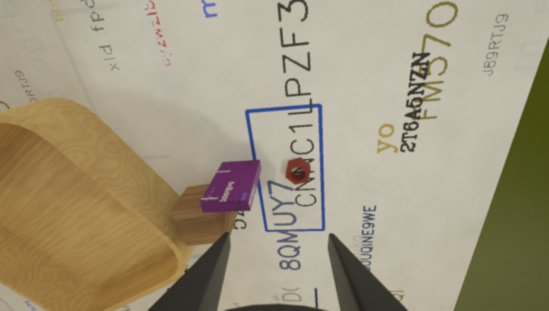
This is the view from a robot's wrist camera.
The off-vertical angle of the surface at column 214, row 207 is 90°.
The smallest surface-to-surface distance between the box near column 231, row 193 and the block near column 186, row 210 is 0.01 m.
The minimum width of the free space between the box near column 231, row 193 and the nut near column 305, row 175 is 0.02 m.
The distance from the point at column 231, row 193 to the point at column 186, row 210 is 0.05 m.
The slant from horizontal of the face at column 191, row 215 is 0°.
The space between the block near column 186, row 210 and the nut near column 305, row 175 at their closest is 0.06 m.
